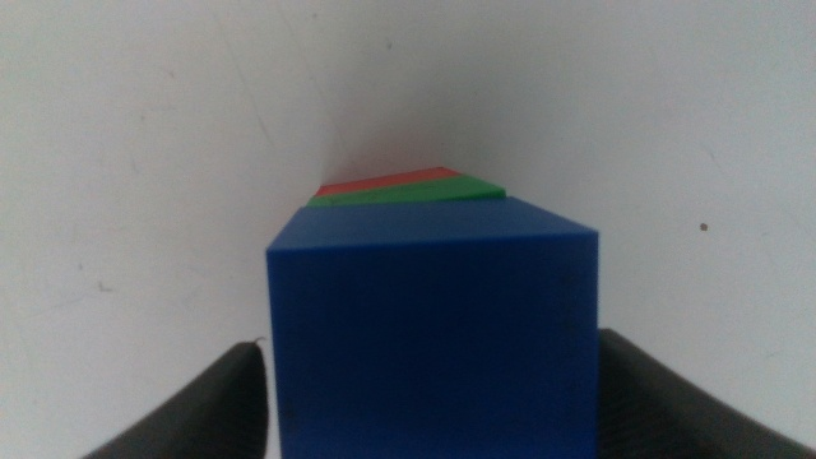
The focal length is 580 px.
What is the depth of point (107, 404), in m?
0.24
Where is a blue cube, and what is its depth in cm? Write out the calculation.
Position in the image: (434, 333)
Endpoints: (270, 313), (596, 313)
Span in the image = 596 - 270 = 326 px
Physical span ≈ 5.0 cm
Depth = focal length × physical span / span in the image = 580 × 5.0 / 326 = 8.9 cm
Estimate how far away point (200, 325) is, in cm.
23.5
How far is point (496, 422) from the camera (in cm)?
9.2
